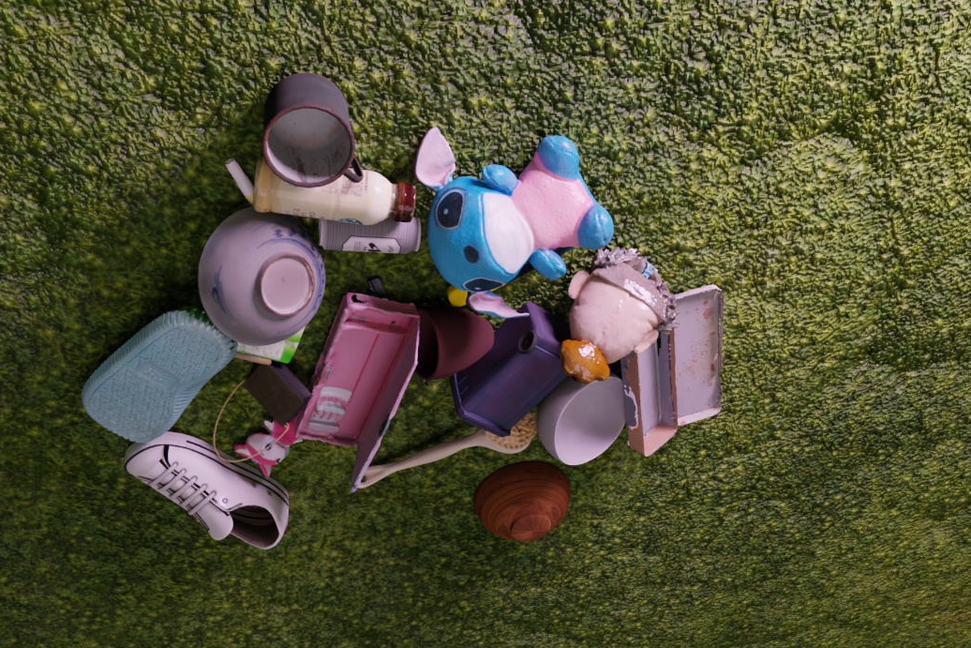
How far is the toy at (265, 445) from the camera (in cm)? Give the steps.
Opposite edges: (292, 421), (256, 464)
True span parallel to the image plane ≈ 7.2 cm
Span in the image = sqrt((292 - 256)^2 + (464 - 421)^2) = 56 px
Focal length ≈ 860 px
Depth = focal length * true span / span in the image = 860 * 7.2 / 56 = 110.6 cm
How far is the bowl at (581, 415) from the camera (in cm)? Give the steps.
Opposite edges: (573, 379), (573, 465)
True span parallel to the image plane ≈ 11.4 cm
Span in the image = 465 - 379 = 86 px
Depth = focal length * true span / span in the image = 860 * 11.4 / 86 = 114.0 cm
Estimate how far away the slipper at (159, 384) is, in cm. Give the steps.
Opposite edges: (206, 321), (108, 430)
True span parallel to the image plane ≈ 16.9 cm
Span in the image = sqrt((206 - 108)^2 + (430 - 321)^2) = 147 px
Depth = focal length * true span / span in the image = 860 * 16.9 / 147 = 98.9 cm
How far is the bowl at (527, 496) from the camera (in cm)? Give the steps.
Opposite edges: (473, 501), (569, 501)
True span parallel to the image plane ≈ 14.3 cm
Span in the image = 569 - 473 = 96 px
Depth = focal length * true span / span in the image = 860 * 14.3 / 96 = 128.1 cm
